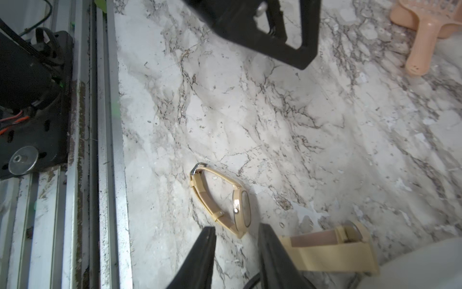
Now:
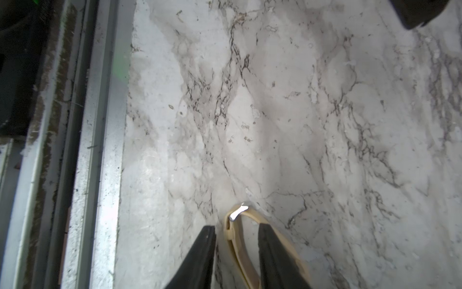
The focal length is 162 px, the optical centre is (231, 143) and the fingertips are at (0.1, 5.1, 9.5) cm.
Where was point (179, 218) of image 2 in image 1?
[164, 187]
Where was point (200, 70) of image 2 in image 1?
[164, 93]
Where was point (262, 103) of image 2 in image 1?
[209, 101]
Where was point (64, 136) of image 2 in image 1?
[88, 161]
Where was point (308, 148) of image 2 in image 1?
[245, 121]
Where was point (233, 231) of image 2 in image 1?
[194, 180]
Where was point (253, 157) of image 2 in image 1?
[207, 137]
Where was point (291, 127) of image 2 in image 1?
[231, 110]
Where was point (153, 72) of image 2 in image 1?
[135, 104]
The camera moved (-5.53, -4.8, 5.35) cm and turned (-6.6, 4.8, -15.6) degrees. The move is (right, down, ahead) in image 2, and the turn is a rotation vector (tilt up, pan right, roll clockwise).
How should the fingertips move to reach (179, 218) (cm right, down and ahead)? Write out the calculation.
Same point in image 1: (164, 187)
Lens distortion: small
With the camera's turn undone = (164, 187) rotated by (6.6, -4.8, 15.6) degrees = (142, 147)
Shift in y = 147 - 218 = -71 px
Pixels from centre = 147 - 143 = 4 px
Depth = (focal length × move down - pixels from centre × move ahead) / shift = (162 × (-4.8) - 4 × 5.35) / (-71) = (-777.6 - 21.4) / (-71) = -799 / (-71) = 11.3 cm
Right of the camera ≈ -3.7 cm
Down from the camera ≈ 4.9 cm
Offset = (right, down, depth) - fingertips = (-3.7, 4.9, 11.3) - (0.1, 5.1, 9.5) = (-3.8, -0.2, 1.8) cm
Between the fingers? no
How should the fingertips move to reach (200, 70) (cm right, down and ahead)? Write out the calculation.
Same point in image 1: (164, 93)
Lens distortion: small
With the camera's turn undone = (164, 93) rotated by (6.6, -4.8, 15.6) degrees = (164, 50)
Shift in x = 164 - 200 = -36 px
Pixels from centre = 164 - 231 = -67 px
Depth = (focal length × move right - pixels from centre × move ahead) / shift = (162 × (-5.53) - (-67) × 5.35) / (-36) = (-895.86 - (-358.45)) / (-36) = -537.41 / (-36) = 14.9 cm
Right of the camera ≈ -2.9 cm
Down from the camera ≈ -6.3 cm
Offset = (right, down, depth) - fingertips = (-2.9, -6.3, 14.9) - (0.1, 5.1, 9.5) = (-3.0, -11.4, 5.4) cm
Between the fingers? no
